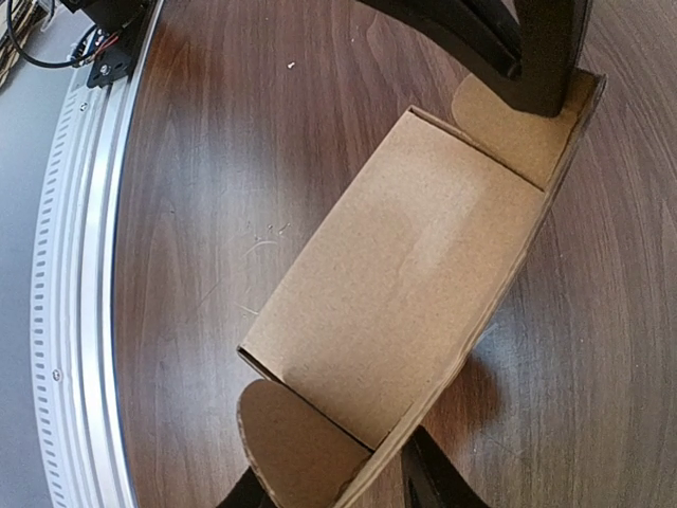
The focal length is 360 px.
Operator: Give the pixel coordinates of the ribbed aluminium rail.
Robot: x=79, y=275
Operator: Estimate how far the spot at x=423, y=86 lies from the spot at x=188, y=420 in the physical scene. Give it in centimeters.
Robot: about 30.0 cm
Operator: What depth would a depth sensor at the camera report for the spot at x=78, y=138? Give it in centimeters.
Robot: about 29.4 cm
